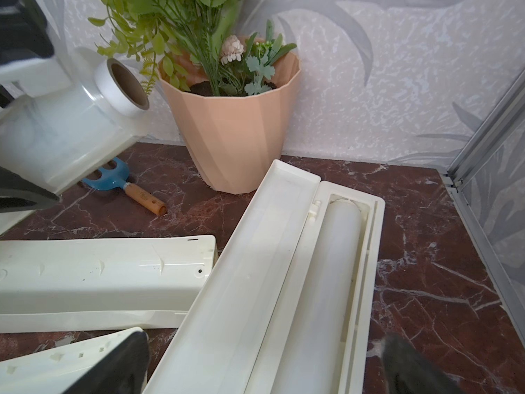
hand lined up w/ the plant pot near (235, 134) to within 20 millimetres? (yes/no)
no
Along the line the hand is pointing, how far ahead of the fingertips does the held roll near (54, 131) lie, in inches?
4.3 inches
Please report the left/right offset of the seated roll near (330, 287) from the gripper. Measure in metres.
right by 0.075 metres
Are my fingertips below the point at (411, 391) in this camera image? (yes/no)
no
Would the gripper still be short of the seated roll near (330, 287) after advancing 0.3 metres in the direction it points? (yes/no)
no
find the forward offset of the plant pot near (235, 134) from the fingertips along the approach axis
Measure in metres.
0.256 metres
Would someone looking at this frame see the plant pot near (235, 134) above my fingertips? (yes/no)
yes
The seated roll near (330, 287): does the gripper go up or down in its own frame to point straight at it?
down
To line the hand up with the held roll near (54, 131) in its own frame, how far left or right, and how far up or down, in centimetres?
left by 15.0 centimetres, up by 5.9 centimetres
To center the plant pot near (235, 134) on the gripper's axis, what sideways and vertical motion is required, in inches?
left by 1.5 inches, up by 1.2 inches
